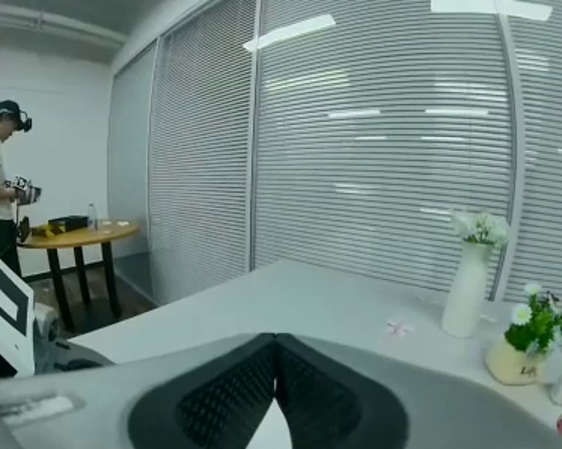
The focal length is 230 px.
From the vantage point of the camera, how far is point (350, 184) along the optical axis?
900 mm

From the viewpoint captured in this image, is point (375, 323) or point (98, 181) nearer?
point (375, 323)

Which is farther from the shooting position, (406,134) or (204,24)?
(204,24)

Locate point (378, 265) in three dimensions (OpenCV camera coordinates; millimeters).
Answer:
(396, 169, 874)

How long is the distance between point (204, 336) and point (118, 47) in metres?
3.436

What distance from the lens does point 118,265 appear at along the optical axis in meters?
2.349

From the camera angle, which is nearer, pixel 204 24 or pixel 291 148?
pixel 291 148

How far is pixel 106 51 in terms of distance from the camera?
6.615 ft

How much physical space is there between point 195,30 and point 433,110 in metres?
1.674

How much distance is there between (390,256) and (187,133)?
1413 millimetres

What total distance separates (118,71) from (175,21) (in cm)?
125.4

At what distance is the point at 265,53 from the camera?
1025 millimetres

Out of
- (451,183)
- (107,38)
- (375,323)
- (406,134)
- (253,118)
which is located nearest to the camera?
(375,323)

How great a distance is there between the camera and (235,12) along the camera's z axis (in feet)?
3.579

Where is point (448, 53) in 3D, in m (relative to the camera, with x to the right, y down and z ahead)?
(0.639, -0.643, 0.618)

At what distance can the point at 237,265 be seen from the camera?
127.9 cm

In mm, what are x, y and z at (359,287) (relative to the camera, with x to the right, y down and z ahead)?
(287, 230, 795)

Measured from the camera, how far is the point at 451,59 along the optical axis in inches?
24.33

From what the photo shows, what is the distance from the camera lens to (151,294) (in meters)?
1.929

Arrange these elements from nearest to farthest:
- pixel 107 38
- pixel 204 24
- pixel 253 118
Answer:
pixel 253 118 → pixel 204 24 → pixel 107 38

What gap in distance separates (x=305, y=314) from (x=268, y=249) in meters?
0.580

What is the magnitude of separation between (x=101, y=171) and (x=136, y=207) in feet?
3.301

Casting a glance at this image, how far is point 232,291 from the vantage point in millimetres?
705
